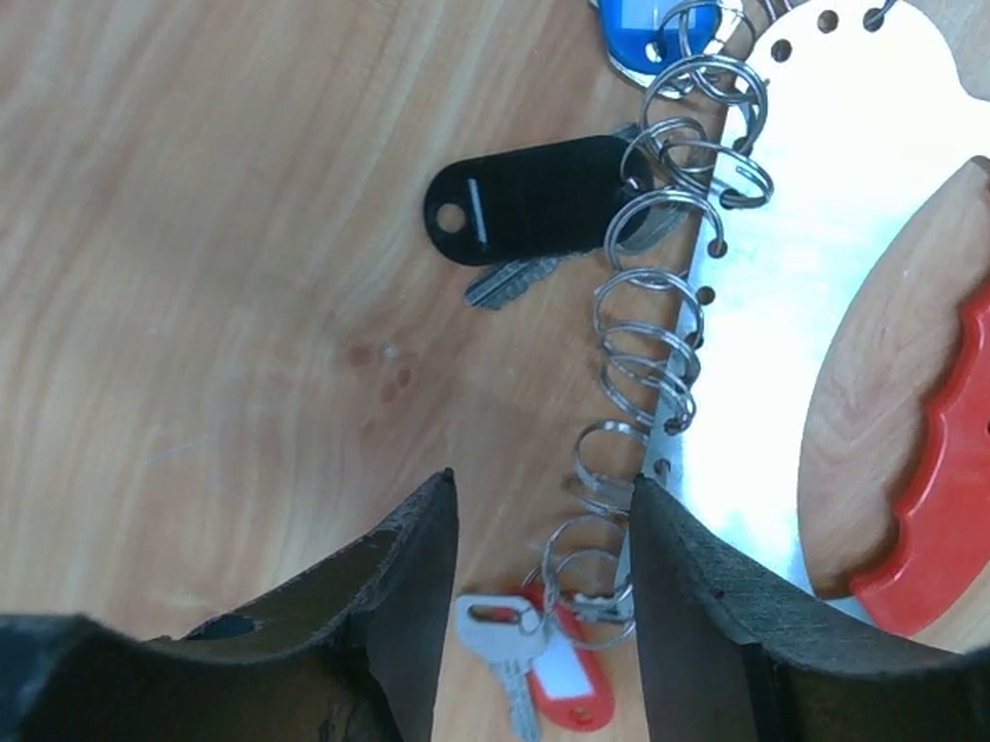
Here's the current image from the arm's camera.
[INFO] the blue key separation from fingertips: 4 inches
